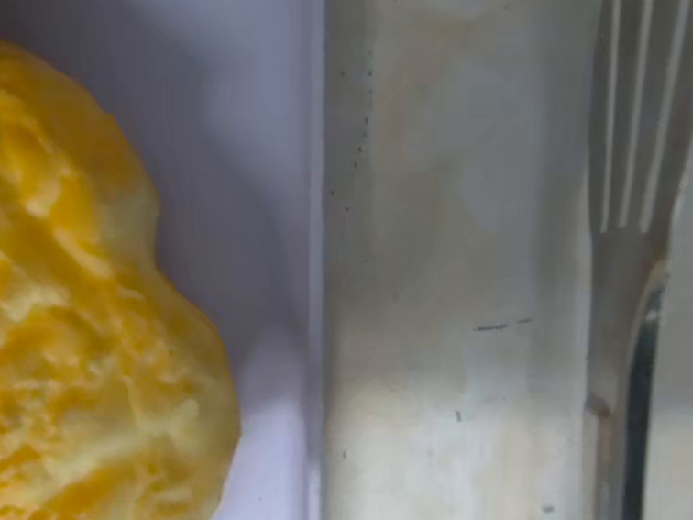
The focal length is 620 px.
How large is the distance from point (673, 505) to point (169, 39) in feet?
0.487

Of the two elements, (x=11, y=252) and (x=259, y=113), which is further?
(x=259, y=113)

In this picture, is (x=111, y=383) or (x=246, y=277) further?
(x=246, y=277)

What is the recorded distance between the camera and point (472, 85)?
0.139 metres

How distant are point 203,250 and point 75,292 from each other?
0.134ft

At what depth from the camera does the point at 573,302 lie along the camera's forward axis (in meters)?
0.138

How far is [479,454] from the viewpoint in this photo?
5.44 inches

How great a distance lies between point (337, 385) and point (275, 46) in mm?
71

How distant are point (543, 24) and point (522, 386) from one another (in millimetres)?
72

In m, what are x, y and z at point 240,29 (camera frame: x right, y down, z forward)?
(-0.023, -0.046, 0.141)

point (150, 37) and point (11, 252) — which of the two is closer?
point (11, 252)

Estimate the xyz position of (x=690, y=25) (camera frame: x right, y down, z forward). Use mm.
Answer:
(70, -43, 138)

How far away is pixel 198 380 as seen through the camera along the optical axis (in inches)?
4.30

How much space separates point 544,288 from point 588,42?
0.048 metres

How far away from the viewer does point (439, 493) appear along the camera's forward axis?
0.454 ft

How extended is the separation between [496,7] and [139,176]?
81 millimetres

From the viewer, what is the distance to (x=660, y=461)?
0.137 m

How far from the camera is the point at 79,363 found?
0.333ft

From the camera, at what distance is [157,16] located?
0.142 m

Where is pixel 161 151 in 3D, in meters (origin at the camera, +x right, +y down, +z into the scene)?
(-0.042, -0.022, 0.142)

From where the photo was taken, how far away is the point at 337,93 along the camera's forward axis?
0.462 feet
